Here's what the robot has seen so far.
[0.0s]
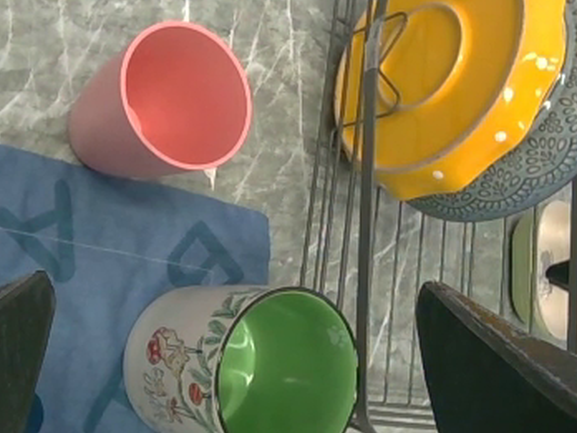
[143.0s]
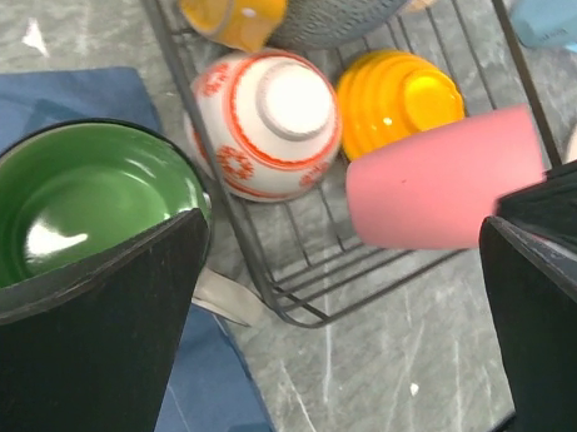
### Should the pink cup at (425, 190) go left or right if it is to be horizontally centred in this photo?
left

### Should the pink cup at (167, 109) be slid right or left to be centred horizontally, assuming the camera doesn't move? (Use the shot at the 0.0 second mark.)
right

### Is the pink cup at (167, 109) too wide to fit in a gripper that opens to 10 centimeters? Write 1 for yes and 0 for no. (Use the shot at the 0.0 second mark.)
0

